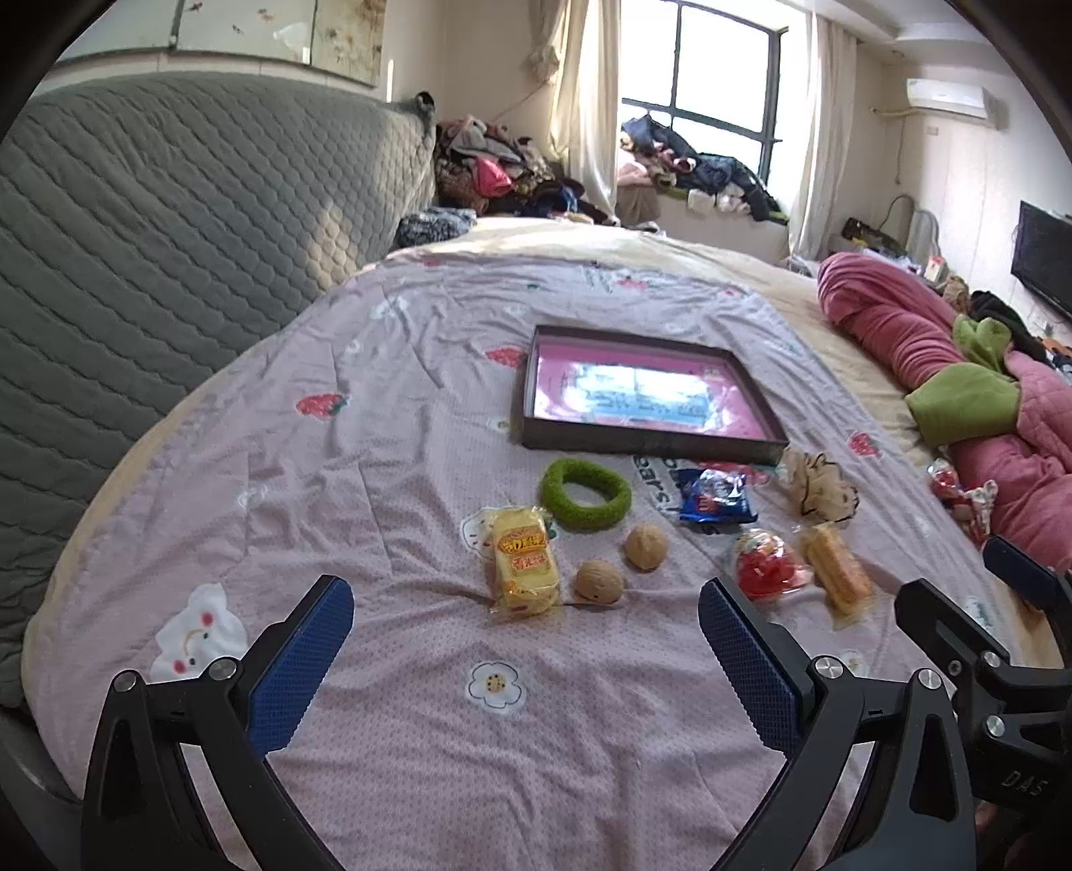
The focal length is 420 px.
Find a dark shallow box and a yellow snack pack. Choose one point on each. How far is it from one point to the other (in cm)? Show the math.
Dark shallow box: pixel (645, 394), depth ≈ 50.2 cm
Yellow snack pack: pixel (526, 569), depth ≈ 27.5 cm
Gap in the image plane ≈ 21.4 cm
Depth gap = 50.2 − 27.5 = 22.7 cm
Straight-line distance = √(gap in the image plane² + depth gap²) = √(21.4² + 22.7²) = 31.2 cm
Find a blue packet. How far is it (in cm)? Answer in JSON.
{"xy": [712, 494], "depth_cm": 34.4}
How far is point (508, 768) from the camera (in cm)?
18.5
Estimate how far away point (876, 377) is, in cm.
66.8
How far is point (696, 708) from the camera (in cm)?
20.9
